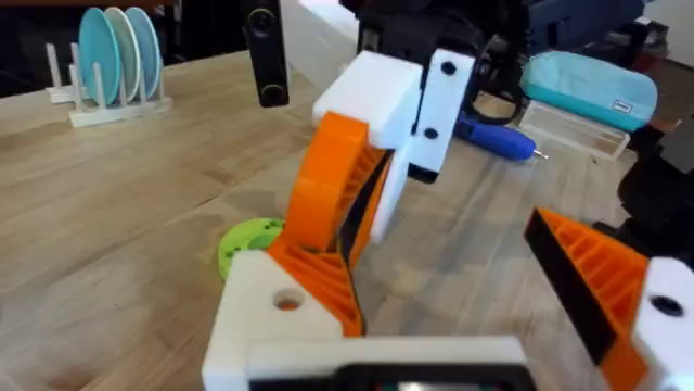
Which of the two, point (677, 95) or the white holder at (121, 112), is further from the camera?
point (677, 95)
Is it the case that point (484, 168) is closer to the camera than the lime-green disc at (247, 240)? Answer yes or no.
no
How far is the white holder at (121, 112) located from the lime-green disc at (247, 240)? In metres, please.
roughly 0.289m
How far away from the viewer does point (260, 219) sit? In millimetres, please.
roughly 387mm
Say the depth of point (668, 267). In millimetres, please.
roughly 125mm
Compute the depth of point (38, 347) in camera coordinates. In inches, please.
roughly 10.6in
